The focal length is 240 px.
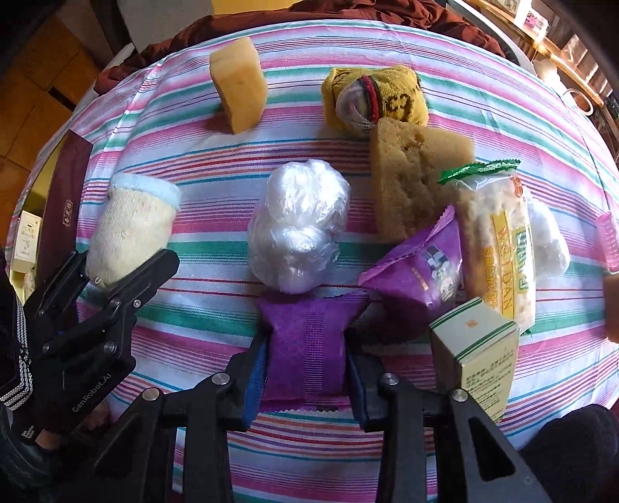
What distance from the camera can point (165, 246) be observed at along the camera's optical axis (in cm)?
12.8

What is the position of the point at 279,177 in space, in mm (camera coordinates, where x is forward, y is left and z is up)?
(106, 12, 43)

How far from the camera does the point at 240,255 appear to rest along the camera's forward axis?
0.14 m

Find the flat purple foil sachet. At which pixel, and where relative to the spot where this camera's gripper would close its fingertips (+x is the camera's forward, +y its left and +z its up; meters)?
[306,348], offset (-0.032, 0.000, 0.003)

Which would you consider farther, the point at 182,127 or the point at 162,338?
the point at 182,127

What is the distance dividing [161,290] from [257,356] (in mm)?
99

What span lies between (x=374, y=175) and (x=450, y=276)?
0.06 m

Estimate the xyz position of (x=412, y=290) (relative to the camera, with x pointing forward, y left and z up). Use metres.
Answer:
(0.084, -0.041, -0.008)

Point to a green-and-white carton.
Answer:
[475, 348]

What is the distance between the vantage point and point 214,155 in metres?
0.16

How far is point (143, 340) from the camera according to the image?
137mm

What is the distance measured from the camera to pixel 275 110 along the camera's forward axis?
0.524ft

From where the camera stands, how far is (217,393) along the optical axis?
67mm

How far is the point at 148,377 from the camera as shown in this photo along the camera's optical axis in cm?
13.2

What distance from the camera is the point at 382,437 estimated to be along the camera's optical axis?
0.11 meters

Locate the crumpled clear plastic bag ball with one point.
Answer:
[298, 228]

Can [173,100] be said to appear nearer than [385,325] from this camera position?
No

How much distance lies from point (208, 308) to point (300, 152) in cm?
12.0

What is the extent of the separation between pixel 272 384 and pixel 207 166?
0.509 ft
